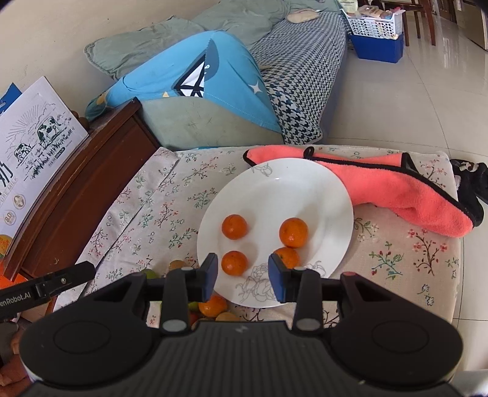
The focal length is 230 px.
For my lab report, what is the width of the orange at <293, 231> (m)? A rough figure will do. 0.03 m or so.
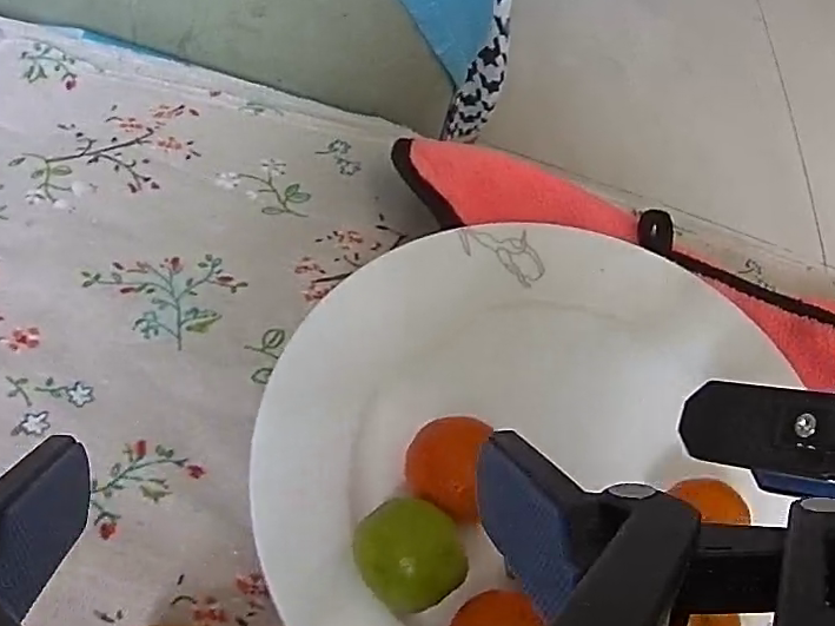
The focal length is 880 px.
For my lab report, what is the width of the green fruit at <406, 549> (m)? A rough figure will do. 0.03 m or so.
